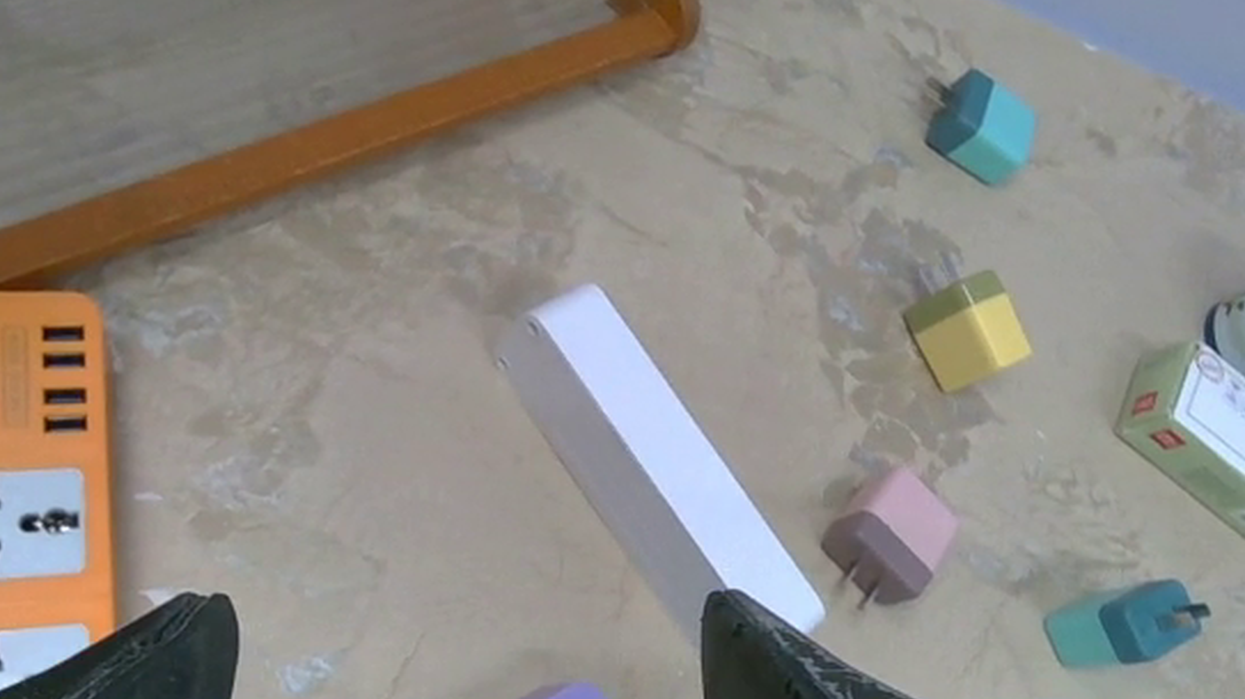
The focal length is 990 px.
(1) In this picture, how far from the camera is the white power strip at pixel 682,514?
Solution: 354 millimetres.
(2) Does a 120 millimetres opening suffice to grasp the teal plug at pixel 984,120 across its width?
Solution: Yep
